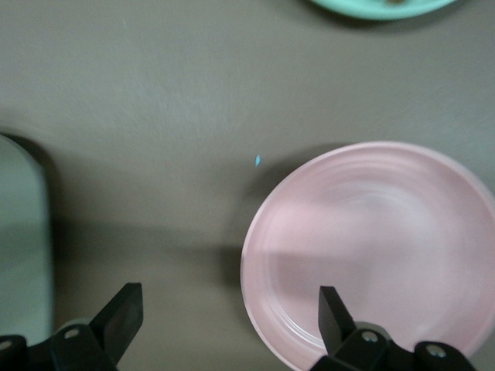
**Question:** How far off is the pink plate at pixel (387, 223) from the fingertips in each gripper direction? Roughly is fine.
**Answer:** 12 cm right / 3 cm up / 8 cm forward

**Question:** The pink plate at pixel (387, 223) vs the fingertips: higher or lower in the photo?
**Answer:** Higher

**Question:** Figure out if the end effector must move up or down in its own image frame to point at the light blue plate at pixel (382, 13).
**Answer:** Up

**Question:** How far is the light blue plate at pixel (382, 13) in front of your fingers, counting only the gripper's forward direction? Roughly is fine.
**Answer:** Around 6 cm

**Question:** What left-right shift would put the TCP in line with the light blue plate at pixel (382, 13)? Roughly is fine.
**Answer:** 10 cm right

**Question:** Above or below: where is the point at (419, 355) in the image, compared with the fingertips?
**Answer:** Below

